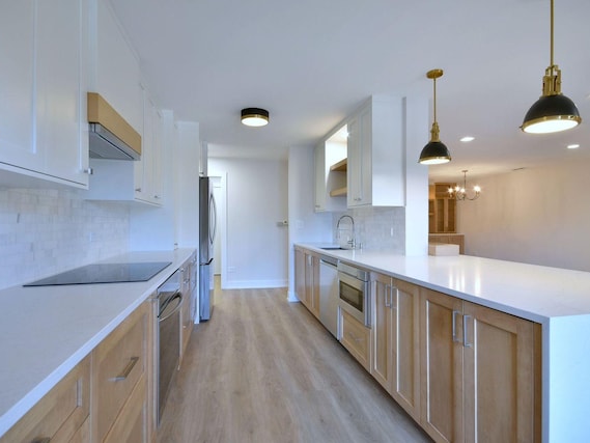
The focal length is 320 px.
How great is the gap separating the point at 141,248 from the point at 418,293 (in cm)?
274

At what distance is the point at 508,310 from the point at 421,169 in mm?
2026

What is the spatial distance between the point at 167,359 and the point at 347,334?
156 cm

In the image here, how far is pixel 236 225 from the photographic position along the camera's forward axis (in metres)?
5.90

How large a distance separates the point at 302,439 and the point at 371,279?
3.61ft

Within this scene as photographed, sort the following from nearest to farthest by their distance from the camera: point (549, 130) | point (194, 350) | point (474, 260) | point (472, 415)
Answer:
point (472, 415)
point (549, 130)
point (474, 260)
point (194, 350)

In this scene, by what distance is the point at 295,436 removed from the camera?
1851mm

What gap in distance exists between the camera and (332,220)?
5.13 metres

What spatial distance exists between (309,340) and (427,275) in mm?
1854

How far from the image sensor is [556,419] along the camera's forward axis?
105 centimetres

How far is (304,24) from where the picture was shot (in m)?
1.88

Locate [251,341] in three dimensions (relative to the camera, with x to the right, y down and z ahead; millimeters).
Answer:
(-440, 1227, 3301)

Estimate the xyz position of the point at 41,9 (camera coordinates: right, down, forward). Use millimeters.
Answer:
(-868, -728, 1140)

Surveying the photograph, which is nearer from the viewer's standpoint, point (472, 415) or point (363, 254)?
point (472, 415)

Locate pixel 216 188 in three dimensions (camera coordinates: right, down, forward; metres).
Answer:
(-1.42, -0.60, 5.89)

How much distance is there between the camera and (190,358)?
290 cm

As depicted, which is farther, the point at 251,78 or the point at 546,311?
the point at 251,78

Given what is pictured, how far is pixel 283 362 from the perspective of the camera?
2.82 meters

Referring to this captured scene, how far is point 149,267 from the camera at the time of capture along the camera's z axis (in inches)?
86.3

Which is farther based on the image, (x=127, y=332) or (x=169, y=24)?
(x=169, y=24)

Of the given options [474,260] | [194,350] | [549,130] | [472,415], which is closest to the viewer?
[472,415]

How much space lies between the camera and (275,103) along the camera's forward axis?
3.14 meters

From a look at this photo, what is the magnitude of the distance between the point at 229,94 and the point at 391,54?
147 cm
